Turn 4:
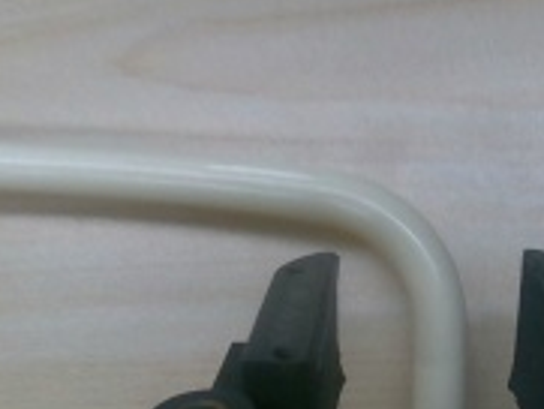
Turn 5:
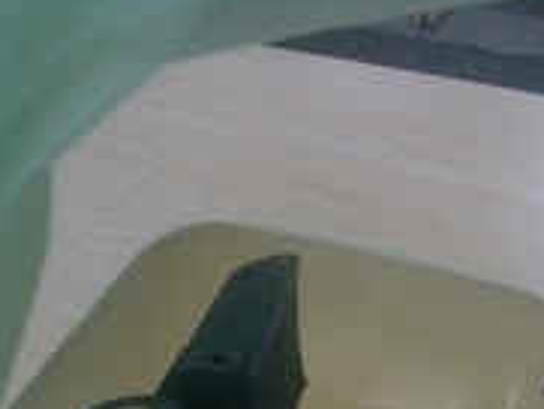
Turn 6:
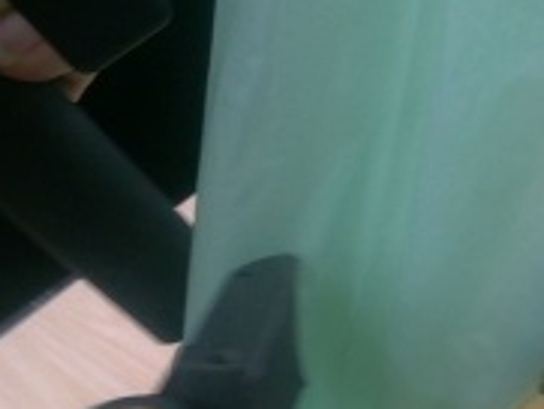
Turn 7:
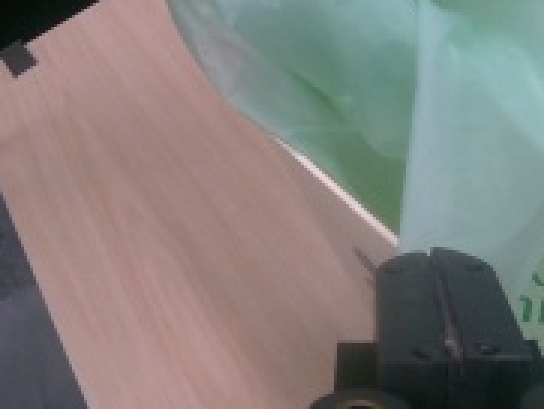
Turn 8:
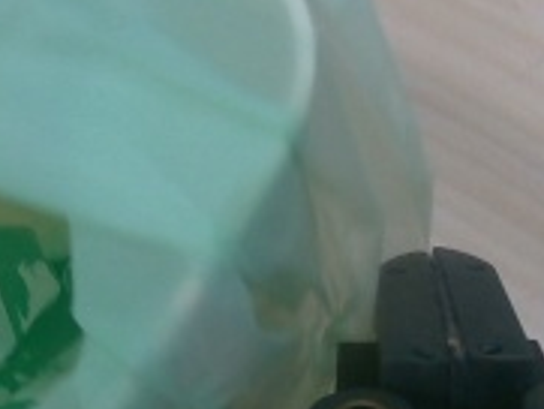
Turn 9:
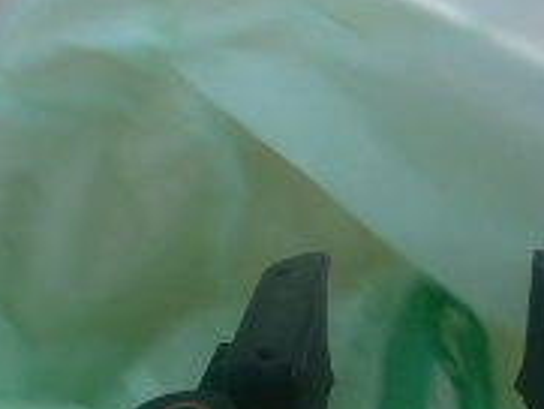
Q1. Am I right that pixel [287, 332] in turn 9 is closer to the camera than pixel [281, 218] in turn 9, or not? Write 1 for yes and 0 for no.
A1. 1

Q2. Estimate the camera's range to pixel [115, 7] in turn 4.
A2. About 15 cm.

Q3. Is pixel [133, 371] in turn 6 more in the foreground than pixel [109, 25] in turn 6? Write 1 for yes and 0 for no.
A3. 0

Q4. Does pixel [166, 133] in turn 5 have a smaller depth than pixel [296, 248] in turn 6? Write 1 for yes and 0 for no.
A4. 0

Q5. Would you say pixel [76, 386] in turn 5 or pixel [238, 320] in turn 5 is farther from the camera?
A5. Pixel [76, 386] in turn 5.

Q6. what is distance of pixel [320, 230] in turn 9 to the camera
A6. About 21 cm.

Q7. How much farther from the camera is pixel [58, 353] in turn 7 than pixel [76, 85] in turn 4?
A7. 24 cm.

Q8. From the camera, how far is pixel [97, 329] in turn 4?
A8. About 14 cm.

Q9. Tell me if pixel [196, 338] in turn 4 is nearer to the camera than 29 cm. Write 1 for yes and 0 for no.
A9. 1

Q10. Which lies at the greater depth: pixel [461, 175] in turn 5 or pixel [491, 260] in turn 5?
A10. Pixel [461, 175] in turn 5.

